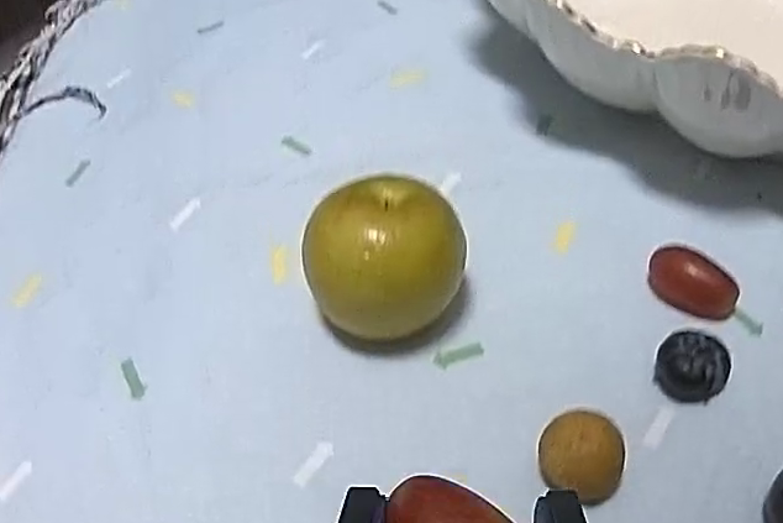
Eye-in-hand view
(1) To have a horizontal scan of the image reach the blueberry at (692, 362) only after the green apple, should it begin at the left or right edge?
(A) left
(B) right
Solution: (A)
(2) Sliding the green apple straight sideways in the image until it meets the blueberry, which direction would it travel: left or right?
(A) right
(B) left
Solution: (A)
